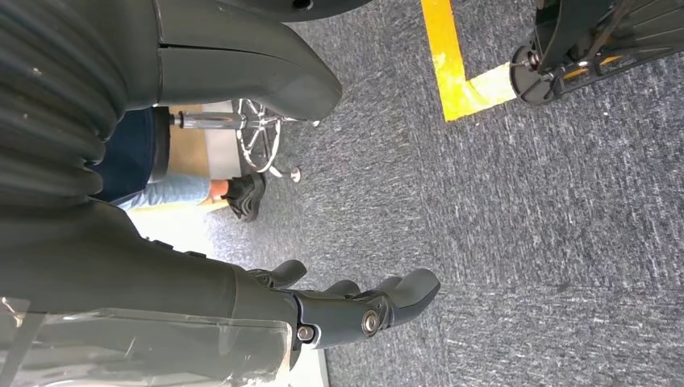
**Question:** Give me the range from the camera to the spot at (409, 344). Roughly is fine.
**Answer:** The spot at (409, 344) sits about 34 in away.

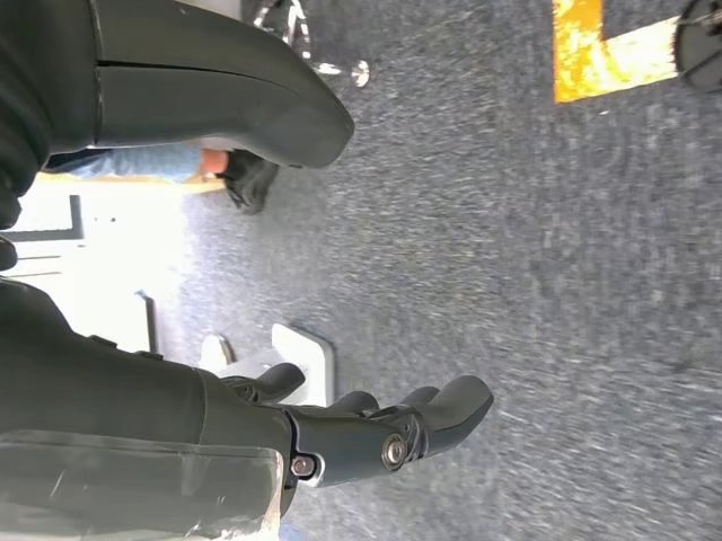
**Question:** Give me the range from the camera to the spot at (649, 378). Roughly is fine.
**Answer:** The spot at (649, 378) sits about 23 in away.

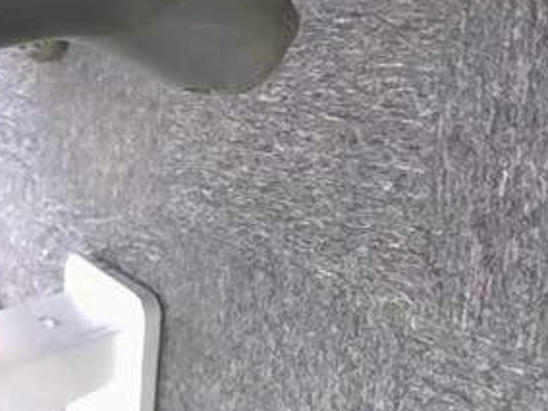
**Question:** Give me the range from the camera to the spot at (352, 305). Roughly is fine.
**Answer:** The spot at (352, 305) sits about 37 in away.

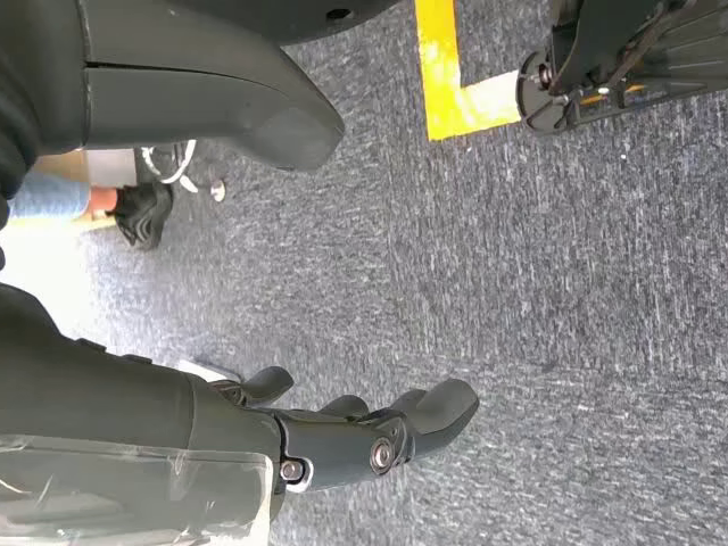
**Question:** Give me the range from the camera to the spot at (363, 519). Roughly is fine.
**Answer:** The spot at (363, 519) sits about 38 in away.

